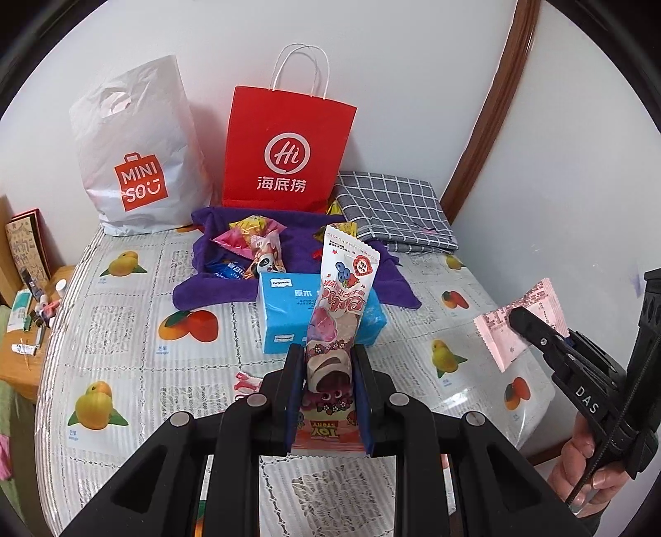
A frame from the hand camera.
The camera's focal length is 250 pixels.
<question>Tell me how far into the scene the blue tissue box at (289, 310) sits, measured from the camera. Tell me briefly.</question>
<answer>28.6 centimetres or so.</answer>
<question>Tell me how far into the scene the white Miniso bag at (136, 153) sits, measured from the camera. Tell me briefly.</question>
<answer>27.6 centimetres or so.</answer>
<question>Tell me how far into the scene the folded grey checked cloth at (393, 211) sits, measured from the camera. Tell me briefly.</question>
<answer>58.7 centimetres or so.</answer>
